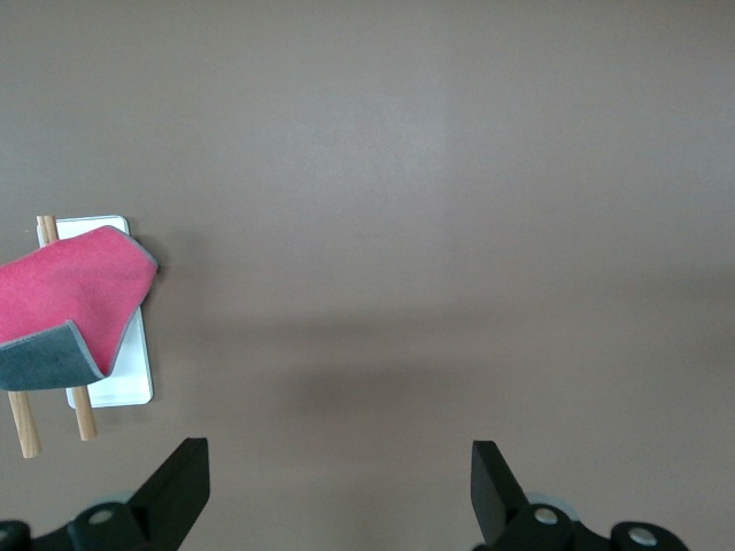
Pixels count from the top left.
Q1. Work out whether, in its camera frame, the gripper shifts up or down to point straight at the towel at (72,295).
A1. Per the wrist feed, pointing the jaws at the towel needs a move up.

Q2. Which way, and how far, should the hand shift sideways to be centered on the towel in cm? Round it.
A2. Relative to the jaws, the side-to-side position of the towel is 30 cm left.

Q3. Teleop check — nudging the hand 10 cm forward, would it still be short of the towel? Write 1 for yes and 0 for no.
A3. 1

